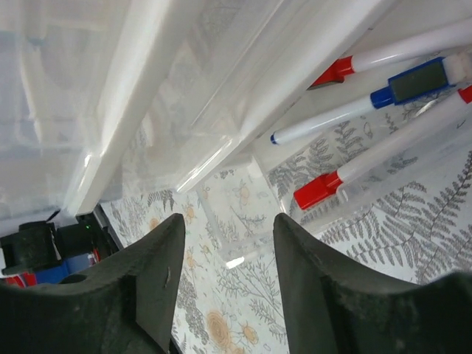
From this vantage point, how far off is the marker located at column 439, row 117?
150 millimeters
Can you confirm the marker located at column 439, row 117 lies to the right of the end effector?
Yes
